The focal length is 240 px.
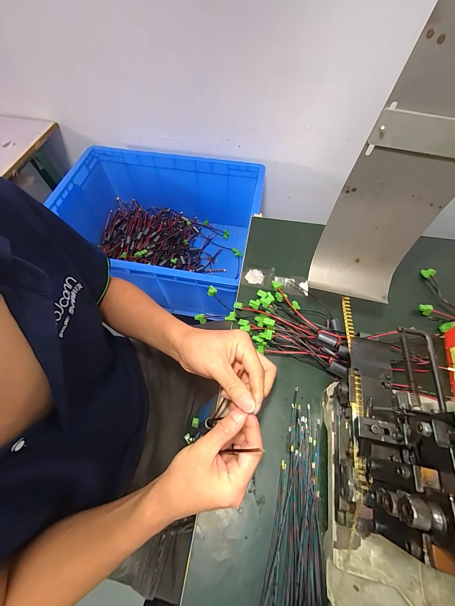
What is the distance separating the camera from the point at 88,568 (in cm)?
25.3

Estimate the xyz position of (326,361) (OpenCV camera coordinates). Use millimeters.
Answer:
(150, 88, 364)

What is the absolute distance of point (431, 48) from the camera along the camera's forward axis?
0.606 feet

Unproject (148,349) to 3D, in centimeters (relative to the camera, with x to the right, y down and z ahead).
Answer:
(-17.8, 10.4, 54.0)

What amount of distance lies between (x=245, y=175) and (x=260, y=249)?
0.875ft

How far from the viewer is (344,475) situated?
26.1cm

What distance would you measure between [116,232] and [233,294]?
19.21 inches

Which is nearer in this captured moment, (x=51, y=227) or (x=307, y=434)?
(x=51, y=227)

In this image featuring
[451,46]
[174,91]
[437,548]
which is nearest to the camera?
[437,548]

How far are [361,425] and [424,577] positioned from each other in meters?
0.17

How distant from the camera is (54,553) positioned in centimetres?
26.4

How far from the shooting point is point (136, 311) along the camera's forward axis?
384 millimetres

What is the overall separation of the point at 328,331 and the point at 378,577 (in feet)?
0.88

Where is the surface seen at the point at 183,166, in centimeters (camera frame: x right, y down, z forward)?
(-12.8, -39.8, 69.5)

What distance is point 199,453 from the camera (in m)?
0.26

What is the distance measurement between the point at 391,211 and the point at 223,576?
475mm

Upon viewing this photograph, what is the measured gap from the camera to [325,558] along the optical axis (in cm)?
27.2

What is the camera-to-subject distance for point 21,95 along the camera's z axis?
679mm

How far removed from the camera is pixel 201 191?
2.516 feet

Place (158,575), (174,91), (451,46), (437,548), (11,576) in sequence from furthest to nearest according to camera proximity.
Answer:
(174,91)
(158,575)
(11,576)
(451,46)
(437,548)

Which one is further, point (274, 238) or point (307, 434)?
point (274, 238)

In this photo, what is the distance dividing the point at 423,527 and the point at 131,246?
2.570 ft

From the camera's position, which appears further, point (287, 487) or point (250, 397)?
point (287, 487)
